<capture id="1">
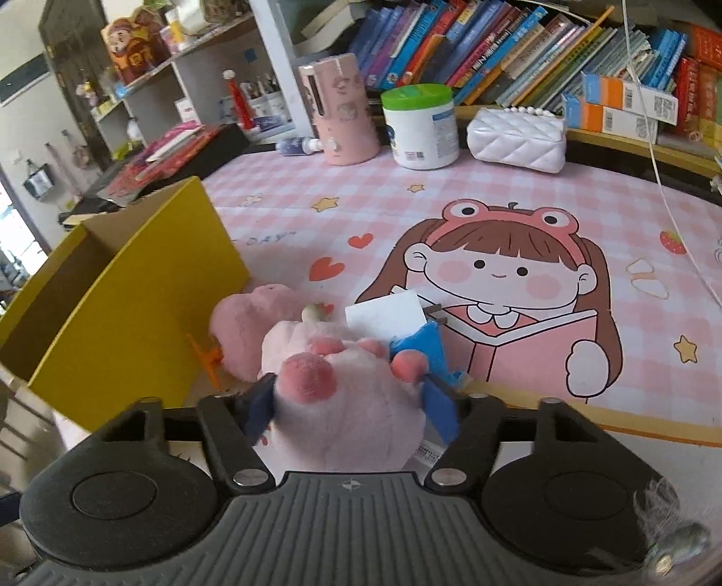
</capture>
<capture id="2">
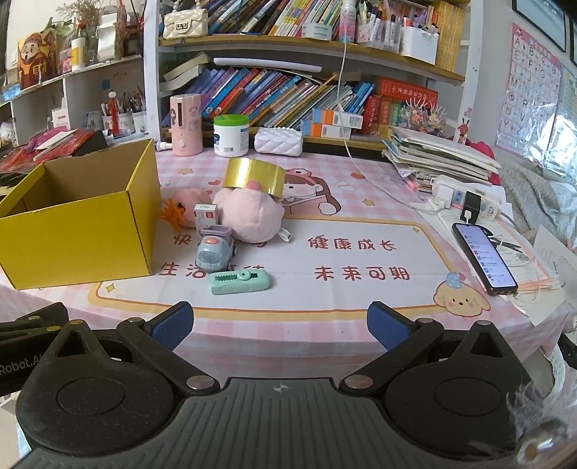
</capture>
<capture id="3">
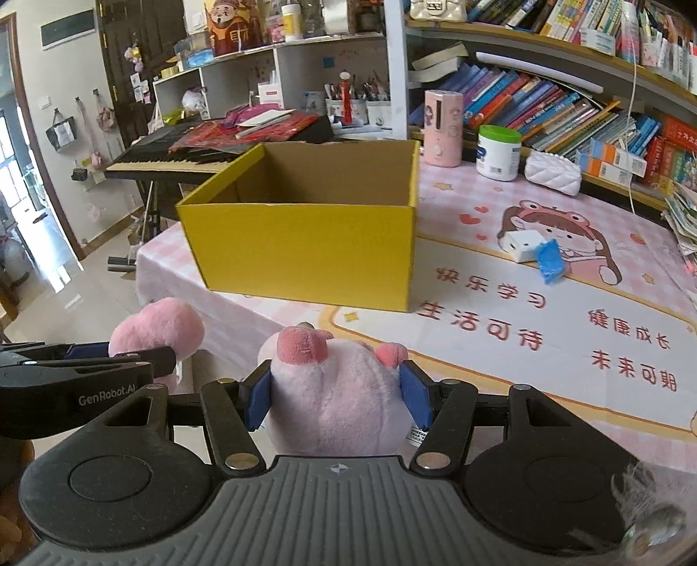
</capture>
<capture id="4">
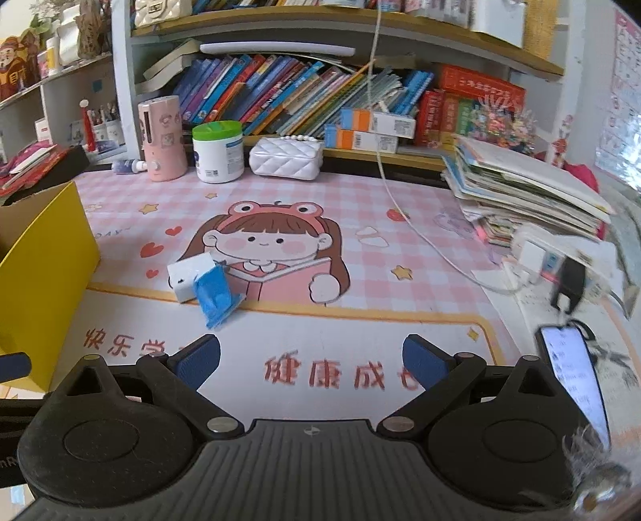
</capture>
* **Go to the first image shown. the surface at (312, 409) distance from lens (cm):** 11.4
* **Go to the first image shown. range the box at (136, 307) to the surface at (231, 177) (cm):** 46.5
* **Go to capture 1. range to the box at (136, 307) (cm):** 20.2
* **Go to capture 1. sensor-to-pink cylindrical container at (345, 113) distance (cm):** 41.8
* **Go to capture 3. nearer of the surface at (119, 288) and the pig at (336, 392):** pig at (336, 392)
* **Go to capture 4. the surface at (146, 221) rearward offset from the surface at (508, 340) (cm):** 15.0
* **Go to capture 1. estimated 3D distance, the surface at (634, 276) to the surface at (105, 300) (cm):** 40.5
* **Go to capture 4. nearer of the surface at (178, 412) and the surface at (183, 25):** surface at (178, 412)
